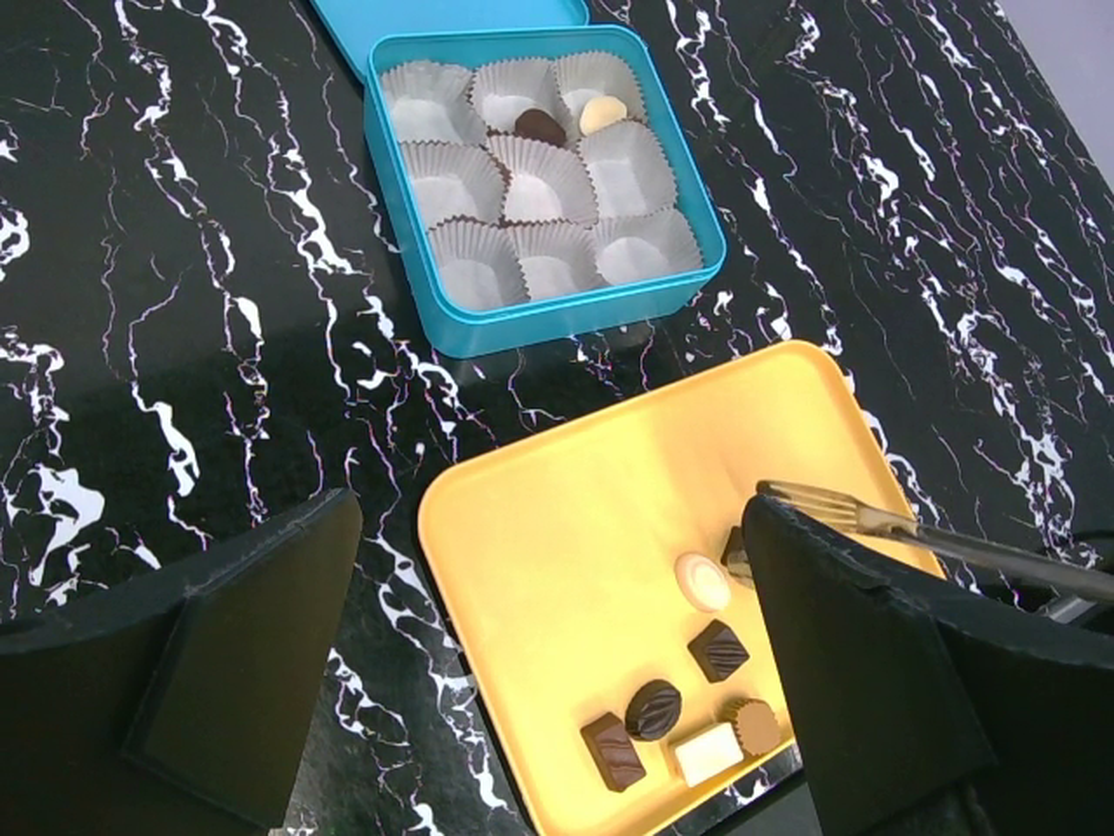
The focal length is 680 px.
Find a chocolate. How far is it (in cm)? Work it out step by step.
Pixel: (620, 767)
Edges: (598, 720), (629, 786)
Span in pixels = √((629 - 598)² + (786 - 720)²) = 73 px
Physical span ≈ 3.6 cm
Distance = focal length × physical span / span in pixels = 680 × 3.6 / 73 = 33.5 cm
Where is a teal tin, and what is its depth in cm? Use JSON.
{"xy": [408, 39], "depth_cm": 39.9}
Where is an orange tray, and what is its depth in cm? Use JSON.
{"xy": [554, 535], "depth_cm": 39.3}
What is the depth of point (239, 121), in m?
0.411
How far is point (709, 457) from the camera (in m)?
0.434
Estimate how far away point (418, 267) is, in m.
0.372
